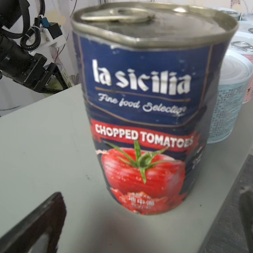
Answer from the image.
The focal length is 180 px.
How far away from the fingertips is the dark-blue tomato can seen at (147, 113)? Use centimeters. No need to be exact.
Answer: 5
